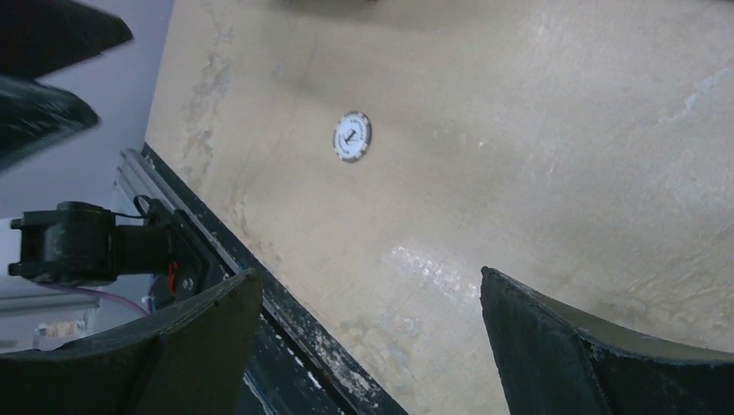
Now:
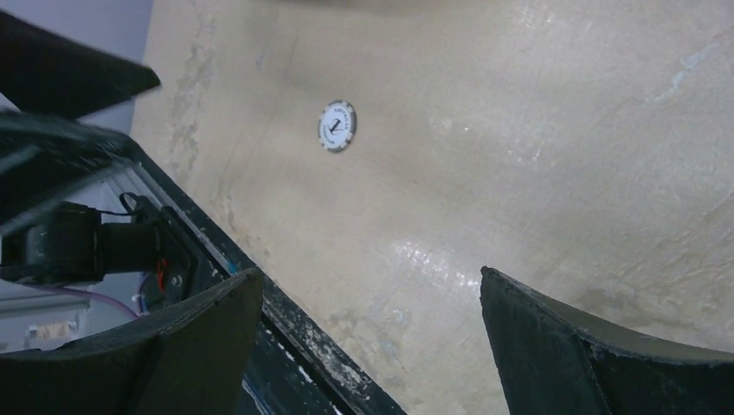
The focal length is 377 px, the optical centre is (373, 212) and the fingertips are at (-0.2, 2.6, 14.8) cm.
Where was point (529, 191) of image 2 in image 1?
[543, 206]
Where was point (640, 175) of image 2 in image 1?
[653, 193]
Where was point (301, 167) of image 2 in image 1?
[315, 175]
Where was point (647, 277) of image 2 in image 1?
[658, 293]
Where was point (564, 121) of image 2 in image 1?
[578, 138]
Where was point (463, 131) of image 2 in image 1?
[478, 146]
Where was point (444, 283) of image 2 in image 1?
[456, 293]
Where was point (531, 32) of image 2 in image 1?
[546, 51]
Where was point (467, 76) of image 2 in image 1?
[483, 92]
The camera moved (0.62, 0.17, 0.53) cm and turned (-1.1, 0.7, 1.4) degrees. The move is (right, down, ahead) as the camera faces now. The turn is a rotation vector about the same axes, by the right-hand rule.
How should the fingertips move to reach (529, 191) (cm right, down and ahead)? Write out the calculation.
Same point in image 1: (543, 206)
Lens distortion: small
Without the rotation = (543, 206) rotated by (1.1, -0.7, -1.4) degrees = (537, 195)
Disparity in x = 537 - 529 = 8 px, too small to triangulate
Estimated depth ≈ 19.6 cm
Right of the camera = (x - centre x) · depth / focal length = (529 - 373) · 19.6 / 377 = 8.1 cm
Down from the camera = (y - centre y) · depth / focal length = (191 - 212) · 19.6 / 377 = -1.1 cm
Offset = (right, down, depth) - fingertips = (8.1, -1.1, 19.6) - (-0.2, 2.6, 14.8) = (8.3, -3.7, 4.8) cm
Between the fingers? no
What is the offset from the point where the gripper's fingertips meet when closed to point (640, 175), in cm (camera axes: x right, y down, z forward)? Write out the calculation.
Same point in image 1: (653, 193)
Lens distortion: small
Without the rotation = (653, 193) rotated by (1.1, -0.7, -1.4) degrees = (646, 179)
Disparity in x = 646 - 640 = 6 px, too small to triangulate
Estimated depth ≈ 16.5 cm
Right of the camera = (x - centre x) · depth / focal length = (640 - 373) · 16.5 / 377 = 11.7 cm
Down from the camera = (y - centre y) · depth / focal length = (175 - 212) · 16.5 / 377 = -1.6 cm
Offset = (right, down, depth) - fingertips = (11.7, -1.6, 16.5) - (-0.2, 2.6, 14.8) = (11.9, -4.2, 1.7) cm
Between the fingers? no
